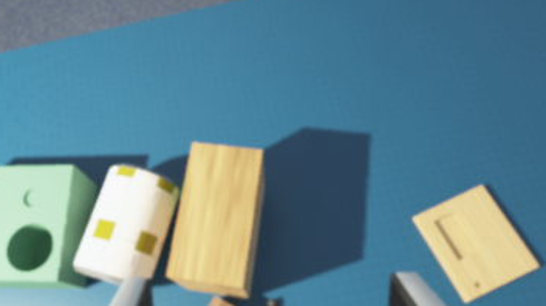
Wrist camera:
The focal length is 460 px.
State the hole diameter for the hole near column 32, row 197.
19 millimeters

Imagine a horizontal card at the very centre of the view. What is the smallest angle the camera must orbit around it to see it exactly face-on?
23 deg

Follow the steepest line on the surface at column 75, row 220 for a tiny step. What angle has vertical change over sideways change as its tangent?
90 deg

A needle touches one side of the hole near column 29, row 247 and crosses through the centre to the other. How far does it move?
46 millimeters

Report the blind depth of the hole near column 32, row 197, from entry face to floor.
3 millimeters

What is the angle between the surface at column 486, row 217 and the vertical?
90 deg

